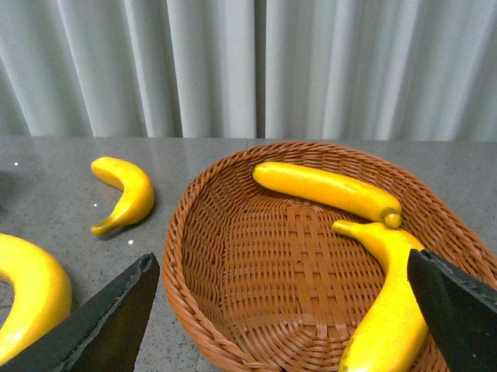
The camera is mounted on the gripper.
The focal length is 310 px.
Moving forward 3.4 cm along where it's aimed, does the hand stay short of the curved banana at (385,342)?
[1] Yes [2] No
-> [1] Yes
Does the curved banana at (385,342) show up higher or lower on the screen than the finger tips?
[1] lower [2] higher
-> [1] lower
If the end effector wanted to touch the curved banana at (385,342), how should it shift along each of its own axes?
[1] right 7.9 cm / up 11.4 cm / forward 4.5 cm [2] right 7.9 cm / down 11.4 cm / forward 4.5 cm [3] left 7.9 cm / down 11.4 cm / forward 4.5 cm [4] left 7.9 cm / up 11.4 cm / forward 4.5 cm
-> [2] right 7.9 cm / down 11.4 cm / forward 4.5 cm
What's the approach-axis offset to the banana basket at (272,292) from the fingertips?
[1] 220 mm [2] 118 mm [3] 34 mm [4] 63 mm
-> [2] 118 mm
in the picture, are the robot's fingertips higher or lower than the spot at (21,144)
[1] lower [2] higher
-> [1] lower
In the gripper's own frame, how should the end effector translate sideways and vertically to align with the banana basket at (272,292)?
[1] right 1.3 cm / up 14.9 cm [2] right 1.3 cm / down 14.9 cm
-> [2] right 1.3 cm / down 14.9 cm
